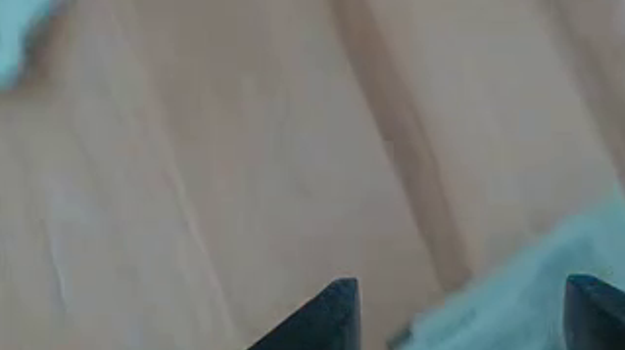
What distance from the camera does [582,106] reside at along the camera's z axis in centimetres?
14.3

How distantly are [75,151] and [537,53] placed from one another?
114mm

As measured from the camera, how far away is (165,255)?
152 mm

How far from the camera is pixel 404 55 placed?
15.4 cm

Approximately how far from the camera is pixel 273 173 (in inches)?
5.99

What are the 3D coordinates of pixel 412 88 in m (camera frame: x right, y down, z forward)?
(0.024, -0.021, 0.151)

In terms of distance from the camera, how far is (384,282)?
141mm

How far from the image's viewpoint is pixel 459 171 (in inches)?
5.68

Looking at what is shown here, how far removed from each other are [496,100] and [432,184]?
26 mm

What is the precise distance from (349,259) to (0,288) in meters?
0.081

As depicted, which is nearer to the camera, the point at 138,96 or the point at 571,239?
the point at 571,239

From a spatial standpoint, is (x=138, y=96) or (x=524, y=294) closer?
(x=524, y=294)

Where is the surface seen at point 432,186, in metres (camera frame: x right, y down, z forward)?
(0.028, 0.003, 0.145)

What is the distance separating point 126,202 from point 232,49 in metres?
0.045

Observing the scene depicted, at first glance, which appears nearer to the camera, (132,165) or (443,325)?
(443,325)

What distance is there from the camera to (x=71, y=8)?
0.564 feet

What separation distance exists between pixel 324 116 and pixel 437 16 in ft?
0.123

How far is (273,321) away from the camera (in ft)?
0.471

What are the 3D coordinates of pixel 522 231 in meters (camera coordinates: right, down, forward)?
(0.047, 0.013, 0.138)

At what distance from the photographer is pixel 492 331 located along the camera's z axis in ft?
0.440

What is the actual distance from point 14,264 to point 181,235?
0.130ft
